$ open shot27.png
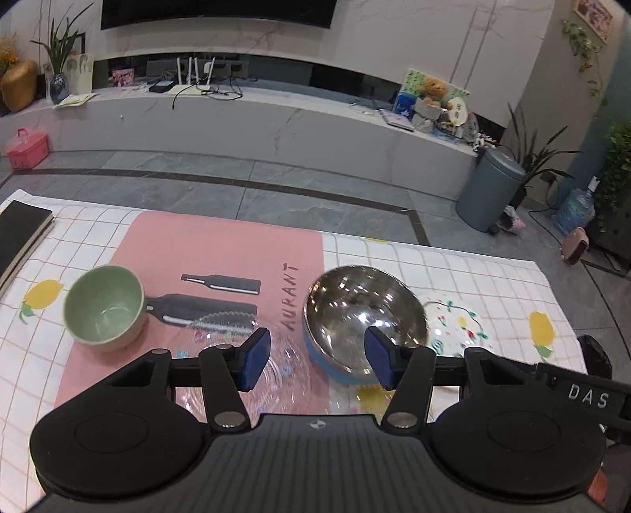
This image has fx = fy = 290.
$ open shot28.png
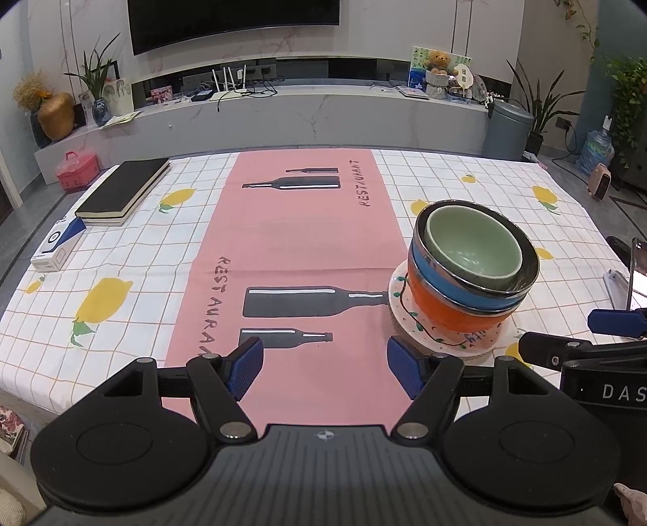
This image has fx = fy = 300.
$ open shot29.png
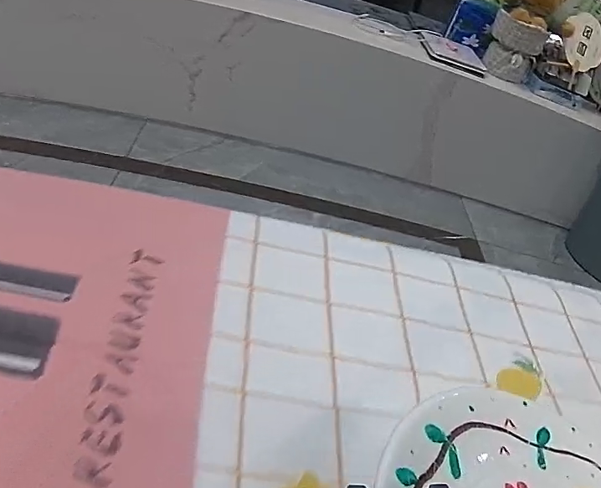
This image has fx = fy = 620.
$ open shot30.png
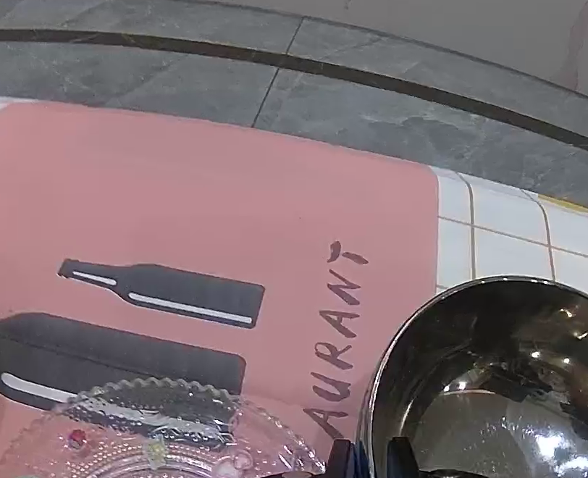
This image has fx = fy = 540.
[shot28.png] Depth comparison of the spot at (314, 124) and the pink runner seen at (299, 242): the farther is the spot at (314, 124).
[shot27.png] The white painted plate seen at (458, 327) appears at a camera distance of 36.3 centimeters.
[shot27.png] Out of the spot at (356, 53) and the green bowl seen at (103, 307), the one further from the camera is the spot at (356, 53).
